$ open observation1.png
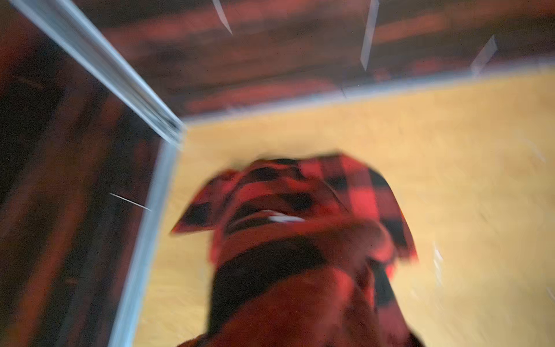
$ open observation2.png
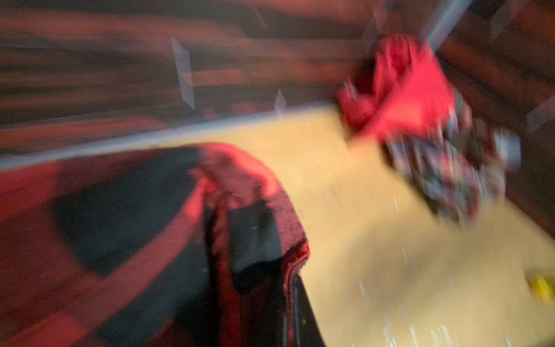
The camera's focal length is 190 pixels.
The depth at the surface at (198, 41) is 12.0 inches.
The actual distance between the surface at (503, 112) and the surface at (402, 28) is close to 13.2 inches.
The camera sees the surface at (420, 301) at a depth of 12.7 inches.
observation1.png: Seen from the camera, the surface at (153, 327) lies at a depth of 11.3 inches.
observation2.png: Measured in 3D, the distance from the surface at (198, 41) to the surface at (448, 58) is 27.8 inches.
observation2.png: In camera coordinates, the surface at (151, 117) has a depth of 13.7 inches.
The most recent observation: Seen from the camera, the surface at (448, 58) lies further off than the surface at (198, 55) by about 10.5 inches.
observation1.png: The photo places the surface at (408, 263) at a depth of 10.4 inches.
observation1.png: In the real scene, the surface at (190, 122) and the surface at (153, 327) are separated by 14.2 inches, point to point.
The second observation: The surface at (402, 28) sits 21.4 inches from the camera.
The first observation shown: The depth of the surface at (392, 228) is 11.0 inches.
